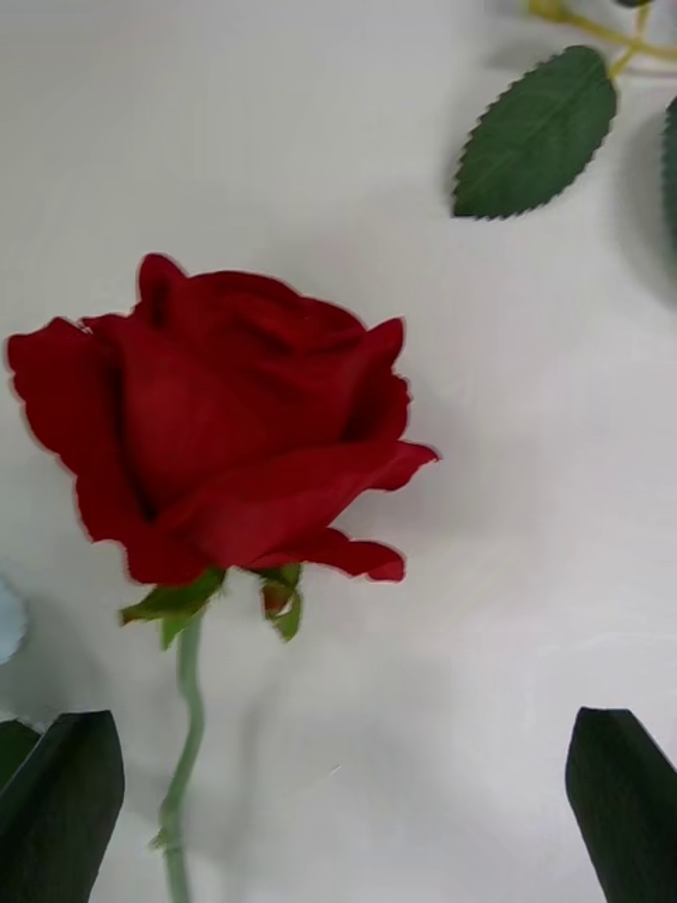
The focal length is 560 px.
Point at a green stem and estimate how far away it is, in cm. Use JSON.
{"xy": [169, 835], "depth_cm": 18.2}
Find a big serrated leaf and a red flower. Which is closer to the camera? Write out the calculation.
Big serrated leaf: at (542, 133), depth ≈ 13.3 cm
Red flower: at (196, 425), depth ≈ 9.7 cm
Compare the depths: 9.7 < 13.3
Closer: red flower
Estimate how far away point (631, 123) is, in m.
0.139
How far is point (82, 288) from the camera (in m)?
0.179
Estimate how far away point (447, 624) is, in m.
0.156
